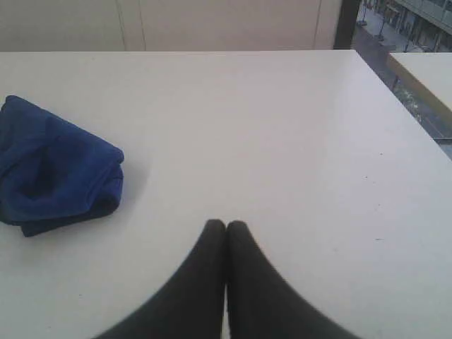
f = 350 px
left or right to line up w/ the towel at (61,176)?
left
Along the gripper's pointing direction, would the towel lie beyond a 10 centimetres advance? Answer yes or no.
yes
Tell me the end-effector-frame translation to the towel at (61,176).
14.2 centimetres to the left, 5.5 centimetres down, 18.4 centimetres forward
